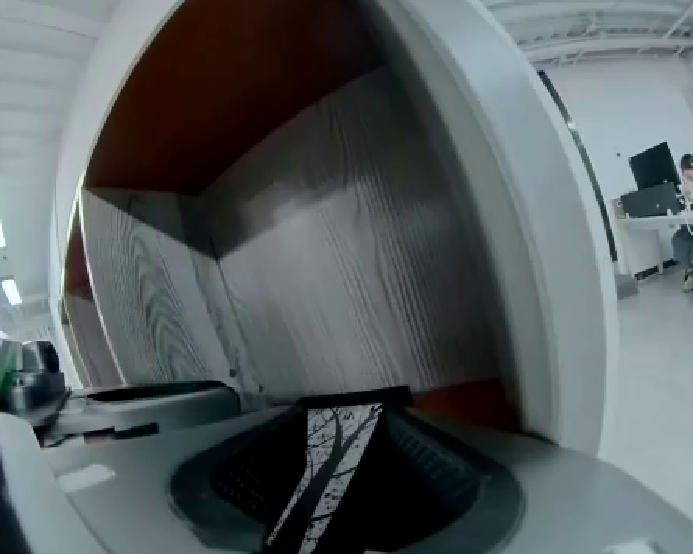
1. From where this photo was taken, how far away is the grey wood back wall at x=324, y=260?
7.7 in
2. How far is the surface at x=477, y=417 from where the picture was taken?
5.0 in
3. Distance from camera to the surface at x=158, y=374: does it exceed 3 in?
Yes
